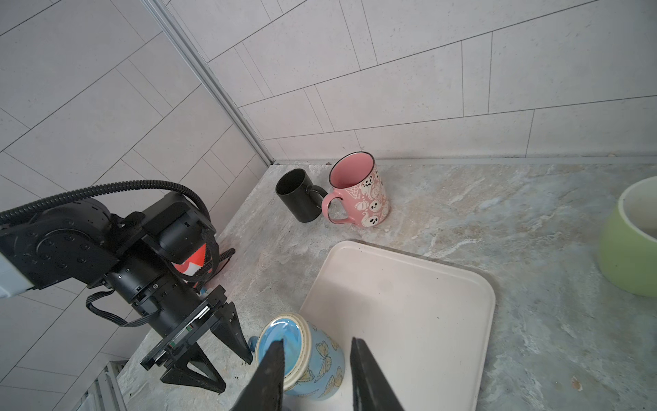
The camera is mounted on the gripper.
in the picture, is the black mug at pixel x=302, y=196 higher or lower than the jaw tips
Higher.
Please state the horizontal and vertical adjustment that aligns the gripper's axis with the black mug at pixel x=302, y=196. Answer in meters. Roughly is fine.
0.04 m to the left / 0.10 m down.
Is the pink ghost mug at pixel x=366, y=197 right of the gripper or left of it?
Right.
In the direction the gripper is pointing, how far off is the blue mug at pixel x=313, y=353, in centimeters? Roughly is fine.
12 cm.
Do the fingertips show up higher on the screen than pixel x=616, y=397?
Yes.
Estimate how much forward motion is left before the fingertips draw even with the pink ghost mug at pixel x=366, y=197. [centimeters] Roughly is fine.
32 cm.
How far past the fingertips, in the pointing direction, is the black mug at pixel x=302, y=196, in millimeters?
420 mm.
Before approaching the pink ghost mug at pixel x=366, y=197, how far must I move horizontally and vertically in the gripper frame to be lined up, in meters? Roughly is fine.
0.08 m to the right / 0.07 m down.
